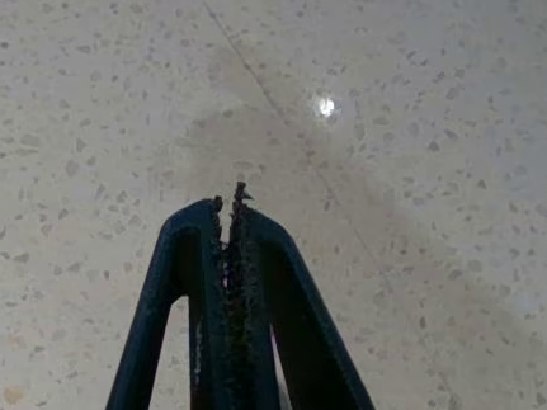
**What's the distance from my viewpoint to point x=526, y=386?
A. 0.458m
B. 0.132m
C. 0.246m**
C.

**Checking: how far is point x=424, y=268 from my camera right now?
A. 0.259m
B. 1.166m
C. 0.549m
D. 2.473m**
A.

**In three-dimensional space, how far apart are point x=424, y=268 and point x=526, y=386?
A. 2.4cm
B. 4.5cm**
B.

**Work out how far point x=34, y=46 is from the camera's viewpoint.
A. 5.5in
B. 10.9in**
B.

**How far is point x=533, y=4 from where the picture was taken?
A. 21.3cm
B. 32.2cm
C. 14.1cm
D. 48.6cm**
B.

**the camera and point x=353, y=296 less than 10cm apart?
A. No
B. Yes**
A.

